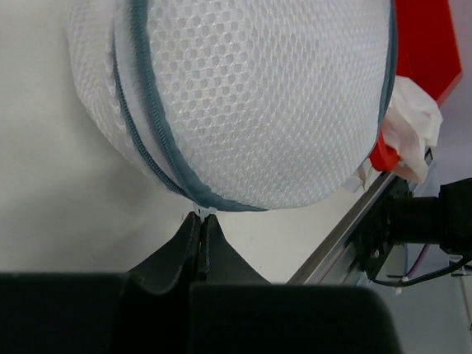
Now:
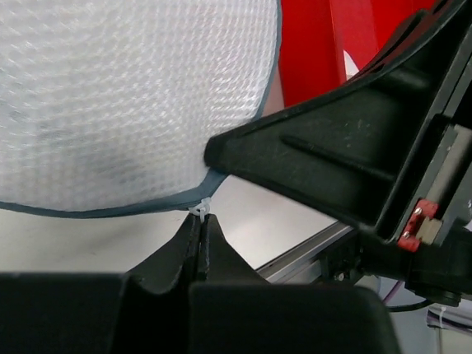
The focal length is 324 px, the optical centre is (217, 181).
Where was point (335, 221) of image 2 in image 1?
[358, 198]
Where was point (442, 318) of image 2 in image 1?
[465, 266]
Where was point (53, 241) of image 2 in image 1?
hidden
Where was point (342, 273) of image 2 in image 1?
[377, 249]
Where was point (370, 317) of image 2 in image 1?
on the gripper
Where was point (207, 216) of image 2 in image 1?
on the gripper
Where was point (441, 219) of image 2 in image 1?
moved
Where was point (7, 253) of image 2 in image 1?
hidden
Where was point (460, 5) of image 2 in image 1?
moved
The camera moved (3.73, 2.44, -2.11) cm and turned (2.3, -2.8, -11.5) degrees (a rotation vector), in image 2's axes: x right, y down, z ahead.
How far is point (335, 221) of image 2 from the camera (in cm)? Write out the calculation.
Same point in image 1: (358, 198)
Lens distortion: small
Corrected for the turn = (358, 198) rotated by (-2.3, 2.8, 11.5) degrees = (370, 242)
Parallax in x = 370 - 335 = 35 px
Pixels from centre = 370 - 217 = 153 px
Depth = (focal length · move right - pixels from centre · move ahead) / parallax = (324 · 3.73 - 153 · (-2.11)) / 35 = (1208.52 - (-322.83)) / 35 = 1531.35 / 35 = 43.8 cm
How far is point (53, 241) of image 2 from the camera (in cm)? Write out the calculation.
Same point in image 1: hidden, so can't triangulate
Depth ≈ 20.8 cm
